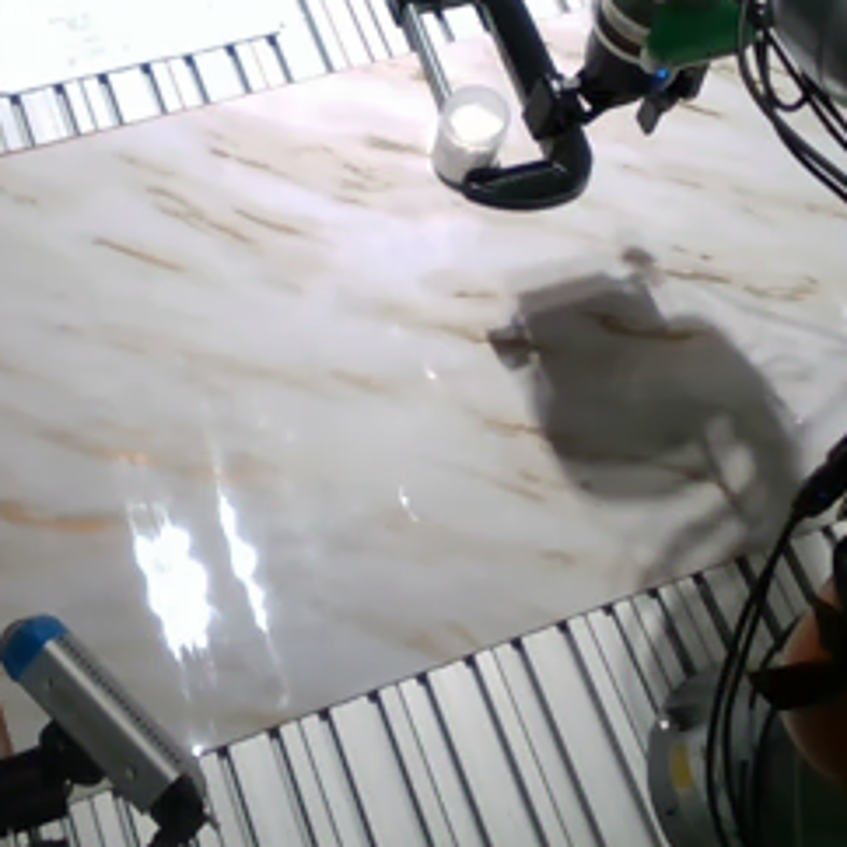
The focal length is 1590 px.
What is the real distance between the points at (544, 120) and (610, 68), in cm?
7.5
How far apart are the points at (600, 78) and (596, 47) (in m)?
0.032
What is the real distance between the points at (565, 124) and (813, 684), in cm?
50.3
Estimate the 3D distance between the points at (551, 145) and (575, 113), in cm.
4.8
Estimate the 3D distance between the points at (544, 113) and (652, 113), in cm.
12.4
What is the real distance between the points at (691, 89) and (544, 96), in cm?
13.2
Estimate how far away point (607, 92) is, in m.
1.252
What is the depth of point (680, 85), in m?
1.308
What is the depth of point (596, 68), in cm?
122.2
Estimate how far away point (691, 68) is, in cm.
127.4
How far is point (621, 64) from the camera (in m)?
1.198
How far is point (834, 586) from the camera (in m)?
0.960
